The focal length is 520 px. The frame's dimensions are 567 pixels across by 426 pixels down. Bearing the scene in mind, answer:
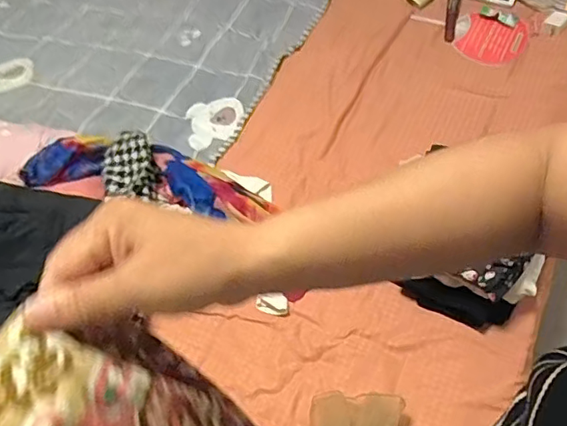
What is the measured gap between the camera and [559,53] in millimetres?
1251

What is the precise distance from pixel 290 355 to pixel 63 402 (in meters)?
0.687

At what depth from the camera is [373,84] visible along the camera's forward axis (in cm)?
131.1

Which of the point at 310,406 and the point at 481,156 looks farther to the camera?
the point at 310,406

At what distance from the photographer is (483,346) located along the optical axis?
834 mm

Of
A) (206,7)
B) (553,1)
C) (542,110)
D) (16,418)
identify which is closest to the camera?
(16,418)

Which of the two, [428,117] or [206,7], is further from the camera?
[206,7]

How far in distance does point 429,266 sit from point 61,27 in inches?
64.67

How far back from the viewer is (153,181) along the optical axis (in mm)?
1153

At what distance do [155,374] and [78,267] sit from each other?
2.91 inches

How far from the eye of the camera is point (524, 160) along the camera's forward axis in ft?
1.011

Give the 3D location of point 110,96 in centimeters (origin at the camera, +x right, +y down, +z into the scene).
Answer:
(-41.0, -28.8, 143.6)

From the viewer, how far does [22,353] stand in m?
0.275

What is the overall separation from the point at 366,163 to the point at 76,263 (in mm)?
989

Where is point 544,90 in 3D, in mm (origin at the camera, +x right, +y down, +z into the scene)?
(660, -308, 1222)

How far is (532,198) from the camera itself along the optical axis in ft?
1.020

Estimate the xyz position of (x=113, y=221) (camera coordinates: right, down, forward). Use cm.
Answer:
(-8.2, 0.5, 28.6)

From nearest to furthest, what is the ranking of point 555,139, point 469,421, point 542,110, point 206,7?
1. point 555,139
2. point 469,421
3. point 542,110
4. point 206,7

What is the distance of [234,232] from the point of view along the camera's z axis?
0.293 metres

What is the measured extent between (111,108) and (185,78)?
0.197m

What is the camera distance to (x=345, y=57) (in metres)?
1.343

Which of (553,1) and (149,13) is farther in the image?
(149,13)

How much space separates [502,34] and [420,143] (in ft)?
1.405
